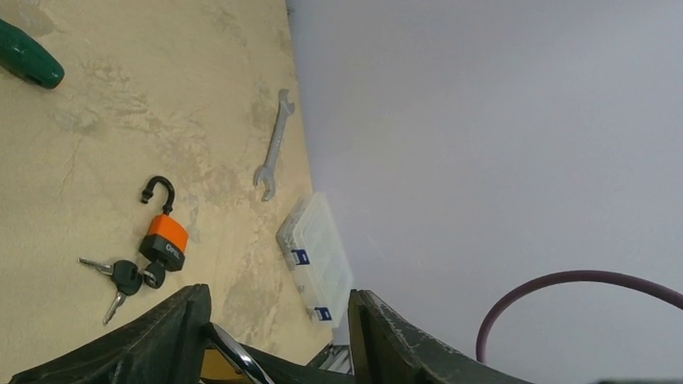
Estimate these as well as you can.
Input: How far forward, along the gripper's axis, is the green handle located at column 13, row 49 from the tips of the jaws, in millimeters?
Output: 201 millimeters.
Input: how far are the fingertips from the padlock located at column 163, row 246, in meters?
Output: 0.271 meters.
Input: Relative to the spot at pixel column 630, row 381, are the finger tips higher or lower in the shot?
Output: Higher.
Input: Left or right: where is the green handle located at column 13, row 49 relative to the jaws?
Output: Left.
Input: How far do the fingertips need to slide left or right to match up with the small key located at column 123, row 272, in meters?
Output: 0.148 meters to the left.
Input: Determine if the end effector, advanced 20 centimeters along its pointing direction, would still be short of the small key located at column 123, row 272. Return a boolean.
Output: False
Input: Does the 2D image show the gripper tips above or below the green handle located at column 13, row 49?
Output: Below.
